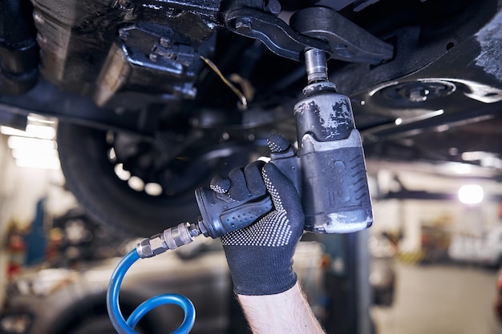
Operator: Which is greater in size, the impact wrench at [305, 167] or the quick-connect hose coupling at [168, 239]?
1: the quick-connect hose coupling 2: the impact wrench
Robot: 2
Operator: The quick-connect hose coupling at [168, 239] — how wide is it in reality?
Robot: 25 millimetres
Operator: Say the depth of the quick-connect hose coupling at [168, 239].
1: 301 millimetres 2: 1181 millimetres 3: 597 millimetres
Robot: 3
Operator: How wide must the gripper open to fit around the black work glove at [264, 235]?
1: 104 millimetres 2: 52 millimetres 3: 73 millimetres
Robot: 1
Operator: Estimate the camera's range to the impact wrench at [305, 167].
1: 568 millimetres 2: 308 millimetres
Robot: 1
